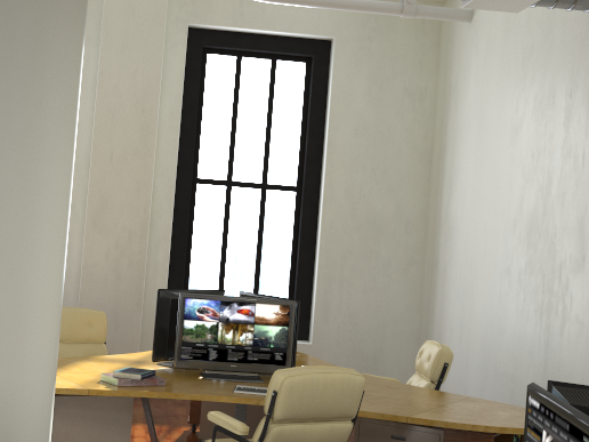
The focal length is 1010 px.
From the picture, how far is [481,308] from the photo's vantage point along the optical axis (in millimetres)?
9251

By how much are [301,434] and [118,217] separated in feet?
17.6

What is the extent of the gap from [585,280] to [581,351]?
488 mm

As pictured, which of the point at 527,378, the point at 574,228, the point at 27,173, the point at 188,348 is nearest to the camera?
the point at 27,173

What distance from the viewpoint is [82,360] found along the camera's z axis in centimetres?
708

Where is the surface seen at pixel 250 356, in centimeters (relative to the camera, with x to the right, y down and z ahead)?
(-30, 92, 686)

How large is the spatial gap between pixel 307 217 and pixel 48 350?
23.2ft

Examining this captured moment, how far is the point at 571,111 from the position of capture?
7664 mm

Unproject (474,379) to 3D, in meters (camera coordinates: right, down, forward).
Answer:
(1.60, 1.42, 9.28)

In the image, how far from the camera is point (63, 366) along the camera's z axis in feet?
22.0

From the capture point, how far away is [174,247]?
429 inches

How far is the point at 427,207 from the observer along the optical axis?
11.1m

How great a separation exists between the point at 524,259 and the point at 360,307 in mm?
2973

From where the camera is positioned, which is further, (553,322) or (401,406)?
(553,322)

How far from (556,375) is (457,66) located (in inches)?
158

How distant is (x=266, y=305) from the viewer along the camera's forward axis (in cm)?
689

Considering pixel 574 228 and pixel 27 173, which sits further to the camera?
pixel 574 228

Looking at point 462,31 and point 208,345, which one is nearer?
point 208,345

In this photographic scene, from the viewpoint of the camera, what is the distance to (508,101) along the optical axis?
29.4 ft

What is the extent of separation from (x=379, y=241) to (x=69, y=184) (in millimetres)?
7067

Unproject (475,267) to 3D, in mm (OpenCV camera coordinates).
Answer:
(1645, 428, 9490)

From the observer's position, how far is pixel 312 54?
11161 mm

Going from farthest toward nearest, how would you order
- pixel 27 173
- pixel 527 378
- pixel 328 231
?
pixel 328 231 → pixel 527 378 → pixel 27 173
